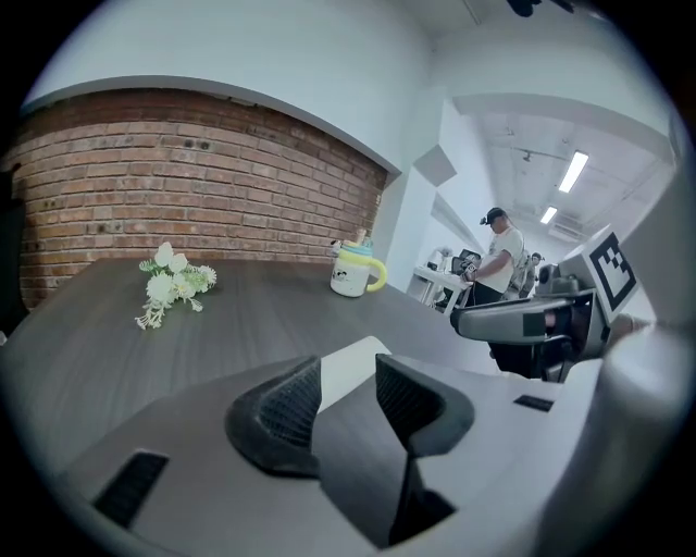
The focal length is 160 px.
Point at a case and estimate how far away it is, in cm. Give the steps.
Pixel: (351, 359)
Opposite edges: (334, 352), (357, 386)
Apparent size = √((357 - 334)² + (386 - 352)²) = 41 px
Physical size ≈ 5.8 cm
Depth = focal length · physical size / apparent size = 160 · 5.8 / 41 = 22.6 cm
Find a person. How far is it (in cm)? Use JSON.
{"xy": [500, 256], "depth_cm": 112.4}
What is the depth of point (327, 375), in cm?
19.2
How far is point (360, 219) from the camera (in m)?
1.04
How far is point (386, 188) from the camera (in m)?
1.03
